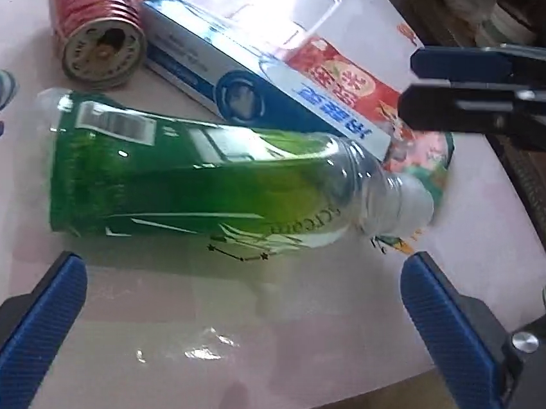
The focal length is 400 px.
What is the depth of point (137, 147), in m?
0.163
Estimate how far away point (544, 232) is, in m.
0.624
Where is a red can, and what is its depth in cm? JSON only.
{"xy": [94, 15], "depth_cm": 22.2}
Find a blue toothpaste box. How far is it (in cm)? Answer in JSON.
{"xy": [208, 58], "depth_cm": 26.5}
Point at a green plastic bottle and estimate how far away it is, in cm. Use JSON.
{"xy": [126, 171], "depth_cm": 15.9}
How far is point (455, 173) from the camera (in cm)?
34.7
